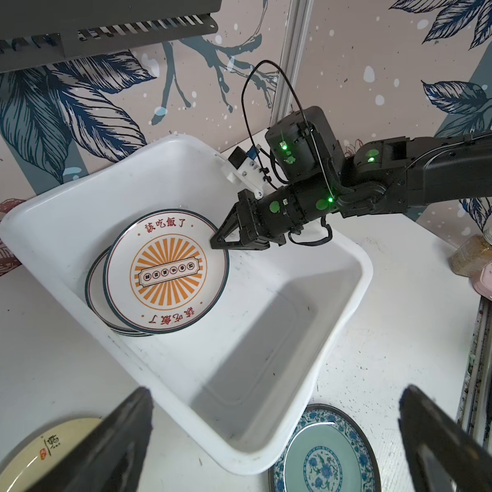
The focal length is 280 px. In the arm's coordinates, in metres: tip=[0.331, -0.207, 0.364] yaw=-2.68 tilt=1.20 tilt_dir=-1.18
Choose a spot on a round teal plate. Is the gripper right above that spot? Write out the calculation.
Round teal plate: at (327, 460)
Where the gripper would land: (235, 466)
Gap right in the image ≈ 0.135 m
Gap up in the image ≈ 0.018 m
Image right, in the arm's axes = (cos(yaw), sin(yaw)) = (cos(-2.68), sin(-2.68)) = (-0.895, -0.445)
Image up, in the arm's axes = (-sin(yaw), cos(yaw)) = (0.445, -0.895)
Move = gap right · image right + gap up · image up = 0.135 · (-0.895, -0.445) + 0.018 · (0.445, -0.895) = (-0.113, -0.076) m
Target = tip + move = (0.331, -0.207) + (-0.113, -0.076) = (0.218, -0.283) m
Distance to move = √((-0.113)² + (-0.076)²) = 0.136 m
Lined up (within 0.02 m)? 0.136 ≥ 0.02, so no
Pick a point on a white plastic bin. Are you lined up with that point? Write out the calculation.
White plastic bin: at (228, 373)
Where the gripper would land: (235, 466)
Gap right in the image ≈ -0.010 m
Gap up in the image ≈ 0.118 m
Image right, in the arm's axes = (cos(yaw), sin(yaw)) = (cos(-2.68), sin(-2.68)) = (-0.895, -0.445)
Image up, in the arm's axes = (-sin(yaw), cos(yaw)) = (0.445, -0.895)
Move = gap right · image right + gap up · image up = -0.010 · (-0.895, -0.445) + 0.118 · (0.445, -0.895) = (0.061, -0.101) m
Target = tip + move = (0.331, -0.207) + (0.061, -0.101) = (0.392, -0.308) m
Distance to move = √(0.061² + (-0.101)²) = 0.118 m
Lined up (within 0.02 m)? 0.118 ≥ 0.02, so no
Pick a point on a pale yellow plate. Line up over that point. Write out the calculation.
Pale yellow plate: at (56, 441)
Where the gripper would land: (235, 466)
Gap right in the image ≈ -0.210 m
Gap up in the image ≈ 0.033 m
Image right, in the arm's axes = (cos(yaw), sin(yaw)) = (cos(-2.68), sin(-2.68)) = (-0.895, -0.445)
Image up, in the arm's axes = (-sin(yaw), cos(yaw)) = (0.445, -0.895)
Move = gap right · image right + gap up · image up = -0.210 · (-0.895, -0.445) + 0.033 · (0.445, -0.895) = (0.203, 0.064) m
Target = tip + move = (0.331, -0.207) + (0.203, 0.064) = (0.534, -0.143) m
Distance to move = √(0.203² + 0.064²) = 0.213 m
Lined up before the move (within 0.02 m)? 0.213 ≥ 0.02, so no
